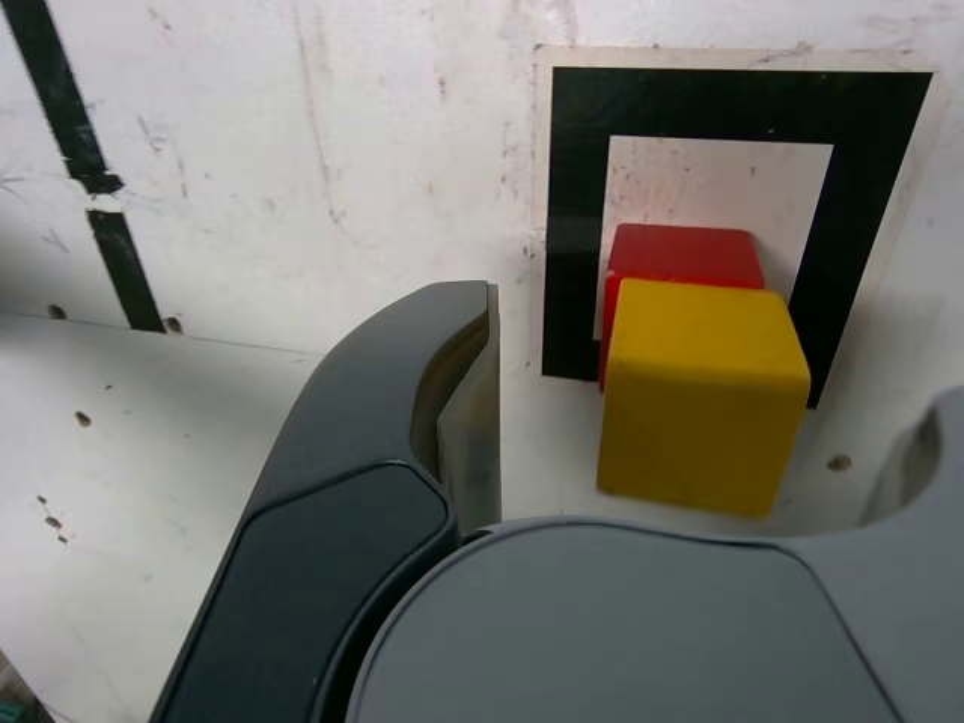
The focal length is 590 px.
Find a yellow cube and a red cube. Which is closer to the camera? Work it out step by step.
Yellow cube: pixel (708, 375), depth ≈ 11.9 cm
Red cube: pixel (714, 256), depth ≈ 16.1 cm
Compare the depths: 11.9 < 16.1
Closer: yellow cube
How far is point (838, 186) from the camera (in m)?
0.17
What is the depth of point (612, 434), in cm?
13.2
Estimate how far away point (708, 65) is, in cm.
15.8
